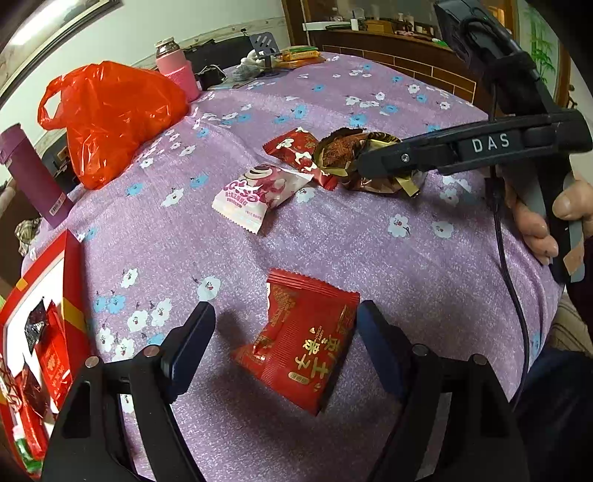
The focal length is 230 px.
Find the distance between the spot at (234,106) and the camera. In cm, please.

Approximately 34.1 centimeters.

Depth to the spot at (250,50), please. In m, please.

About 1.150 meters.

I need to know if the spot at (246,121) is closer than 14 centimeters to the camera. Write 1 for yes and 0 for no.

0

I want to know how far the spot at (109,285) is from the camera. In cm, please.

16.0 centimeters from the camera.

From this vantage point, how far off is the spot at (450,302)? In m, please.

That's 0.106 meters.

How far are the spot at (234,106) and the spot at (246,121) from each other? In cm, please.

Roughly 8.9 centimeters in a straight line.

